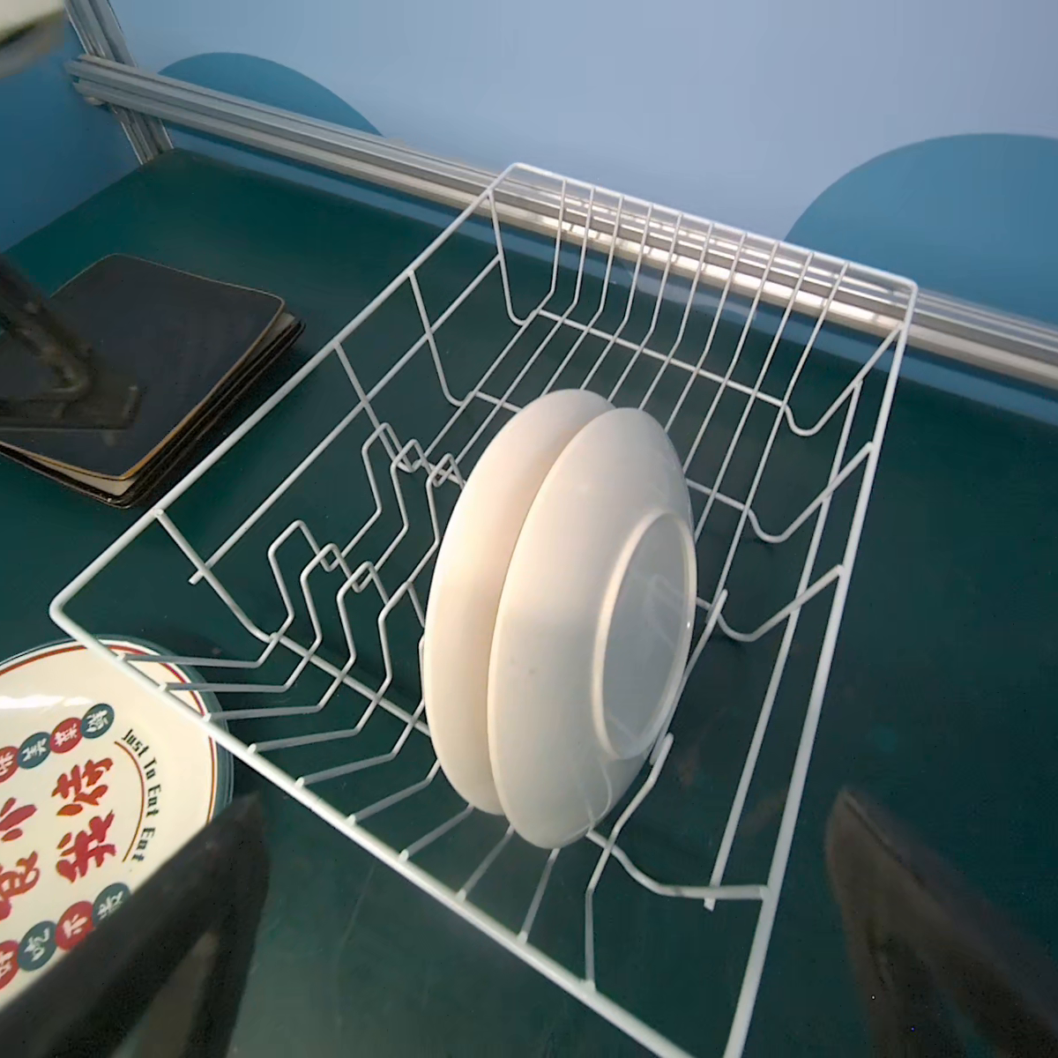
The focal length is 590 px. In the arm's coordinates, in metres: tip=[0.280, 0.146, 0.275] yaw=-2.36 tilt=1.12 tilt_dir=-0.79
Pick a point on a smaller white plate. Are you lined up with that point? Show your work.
Smaller white plate: pixel (597, 597)
Going straight down, the gripper lands at: (529, 924)
Gap right in the picture ≈ 0.029 m
Gap up in the picture ≈ 0.096 m
Picture right, in the arm's axes = (cos(yaw), sin(yaw)) = (cos(-2.36), sin(-2.36)) = (-0.710, -0.704)
Picture up, in the arm's axes = (-sin(yaw), cos(yaw)) = (0.704, -0.710)
Move = gap right × picture right + gap up × picture up = 0.029 × (-0.710, -0.704) + 0.096 × (0.704, -0.710) = (0.047, -0.089) m
New position = tip + move = (0.280, 0.146) + (0.047, -0.089) = (0.327, 0.057) m
Length of the move = √(0.047² + (-0.089)²) = 0.101 m
Lined up (within 0.02 m)? 0.101 ≥ 0.02, so no
